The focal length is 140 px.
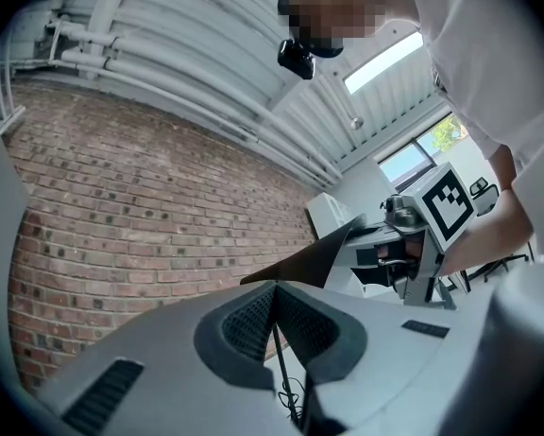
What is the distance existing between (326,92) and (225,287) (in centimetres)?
233.8

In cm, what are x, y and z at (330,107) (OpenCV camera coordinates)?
(84.1, -159.2, 164.5)

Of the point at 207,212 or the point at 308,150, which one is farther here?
the point at 308,150

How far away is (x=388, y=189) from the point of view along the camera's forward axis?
6.888 feet

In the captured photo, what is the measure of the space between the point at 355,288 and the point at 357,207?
5.751 feet

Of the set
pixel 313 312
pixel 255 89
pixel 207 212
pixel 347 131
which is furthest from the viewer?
pixel 347 131

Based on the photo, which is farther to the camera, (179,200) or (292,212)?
(292,212)

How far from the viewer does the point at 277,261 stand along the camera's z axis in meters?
1.041

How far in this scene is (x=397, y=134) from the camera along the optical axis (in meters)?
1.970

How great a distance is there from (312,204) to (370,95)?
6.477ft

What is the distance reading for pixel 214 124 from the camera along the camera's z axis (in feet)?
4.261

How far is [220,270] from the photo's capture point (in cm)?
72.0

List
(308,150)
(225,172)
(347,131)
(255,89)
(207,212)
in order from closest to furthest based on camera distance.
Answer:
(207,212), (225,172), (255,89), (308,150), (347,131)

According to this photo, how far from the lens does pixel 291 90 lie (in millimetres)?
1221

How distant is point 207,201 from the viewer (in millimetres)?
856

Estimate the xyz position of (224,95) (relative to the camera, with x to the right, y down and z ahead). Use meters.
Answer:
(-0.492, -1.240, 1.135)

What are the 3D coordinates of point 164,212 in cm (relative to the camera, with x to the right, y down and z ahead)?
(-55.5, -2.4, 63.9)

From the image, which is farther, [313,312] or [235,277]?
[235,277]

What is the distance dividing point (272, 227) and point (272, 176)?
72.6 cm

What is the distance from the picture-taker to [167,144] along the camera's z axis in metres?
0.801

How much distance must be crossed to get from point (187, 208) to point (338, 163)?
304.9 cm

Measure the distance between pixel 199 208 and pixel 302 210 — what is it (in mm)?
1252

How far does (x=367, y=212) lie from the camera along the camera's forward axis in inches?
90.64
